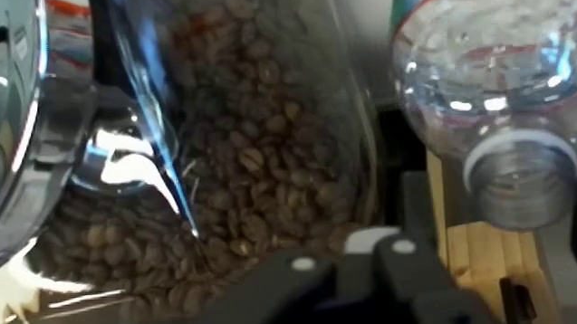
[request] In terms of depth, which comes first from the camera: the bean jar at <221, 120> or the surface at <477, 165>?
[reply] That's the surface at <477, 165>.
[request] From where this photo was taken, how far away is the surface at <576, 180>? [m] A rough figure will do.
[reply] Close to 0.16 m.
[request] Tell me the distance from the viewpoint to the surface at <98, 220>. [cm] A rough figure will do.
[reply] The surface at <98, 220> sits about 28 cm away.
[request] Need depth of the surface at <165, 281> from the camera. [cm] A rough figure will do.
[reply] Depth: 28 cm.
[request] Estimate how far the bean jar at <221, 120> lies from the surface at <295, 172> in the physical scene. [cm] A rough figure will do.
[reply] Approximately 4 cm.
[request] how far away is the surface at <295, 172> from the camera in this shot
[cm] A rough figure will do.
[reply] Approximately 26 cm.
